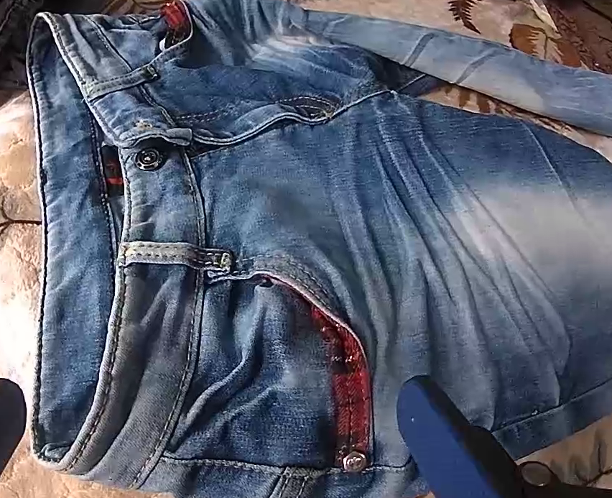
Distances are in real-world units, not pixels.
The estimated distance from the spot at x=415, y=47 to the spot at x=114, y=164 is 26 cm.
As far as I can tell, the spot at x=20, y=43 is 29 cm from the camera.
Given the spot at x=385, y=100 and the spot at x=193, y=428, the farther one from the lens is the spot at x=385, y=100.
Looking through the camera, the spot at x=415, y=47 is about 34 cm away.
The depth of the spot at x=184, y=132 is 24 cm.
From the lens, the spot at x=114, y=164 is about 25 cm away.
